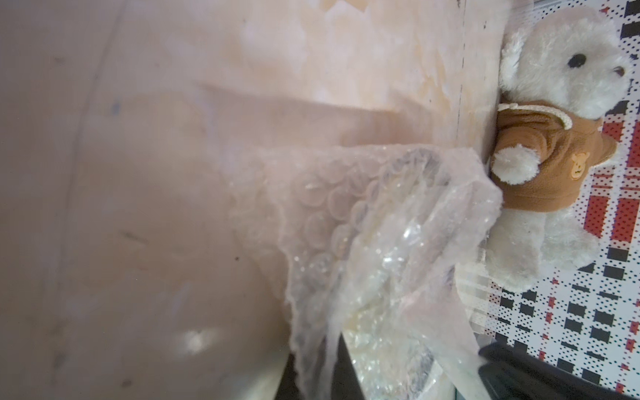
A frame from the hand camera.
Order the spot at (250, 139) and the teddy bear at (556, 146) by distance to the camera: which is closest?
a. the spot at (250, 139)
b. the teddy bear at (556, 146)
a. the spot at (250, 139)
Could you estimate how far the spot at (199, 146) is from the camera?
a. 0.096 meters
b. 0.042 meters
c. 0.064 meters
c. 0.064 meters
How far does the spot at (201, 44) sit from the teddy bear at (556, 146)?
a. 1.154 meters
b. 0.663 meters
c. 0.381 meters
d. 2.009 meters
c. 0.381 meters
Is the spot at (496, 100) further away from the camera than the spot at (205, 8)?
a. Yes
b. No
a. Yes
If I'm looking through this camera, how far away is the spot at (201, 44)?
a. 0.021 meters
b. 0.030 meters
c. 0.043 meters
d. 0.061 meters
d. 0.061 meters
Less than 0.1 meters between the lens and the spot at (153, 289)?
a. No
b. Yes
b. Yes
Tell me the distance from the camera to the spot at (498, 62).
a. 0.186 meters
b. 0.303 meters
b. 0.303 meters
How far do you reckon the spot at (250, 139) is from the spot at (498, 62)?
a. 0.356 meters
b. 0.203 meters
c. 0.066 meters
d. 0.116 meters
a. 0.356 meters
